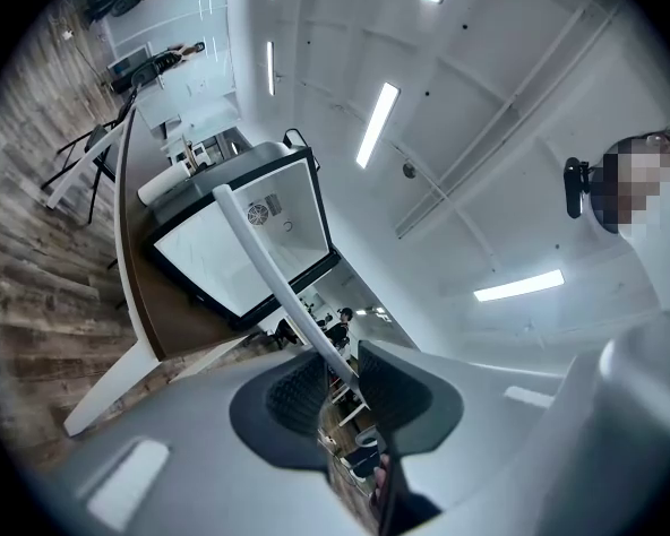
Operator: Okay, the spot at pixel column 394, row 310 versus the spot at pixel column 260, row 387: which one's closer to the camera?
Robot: The spot at pixel column 260, row 387
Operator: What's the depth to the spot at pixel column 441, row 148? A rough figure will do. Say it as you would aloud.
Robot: One hundred seventy-five centimetres
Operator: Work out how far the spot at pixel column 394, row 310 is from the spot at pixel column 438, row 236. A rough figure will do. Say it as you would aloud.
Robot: One hundred forty-eight centimetres
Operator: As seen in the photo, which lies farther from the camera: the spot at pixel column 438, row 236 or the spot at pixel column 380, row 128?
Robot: The spot at pixel column 438, row 236
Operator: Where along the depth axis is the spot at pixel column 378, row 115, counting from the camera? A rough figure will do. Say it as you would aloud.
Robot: One hundred forty-nine centimetres
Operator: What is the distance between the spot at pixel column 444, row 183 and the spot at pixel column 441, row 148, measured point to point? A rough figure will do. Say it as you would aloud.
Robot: Forty-nine centimetres
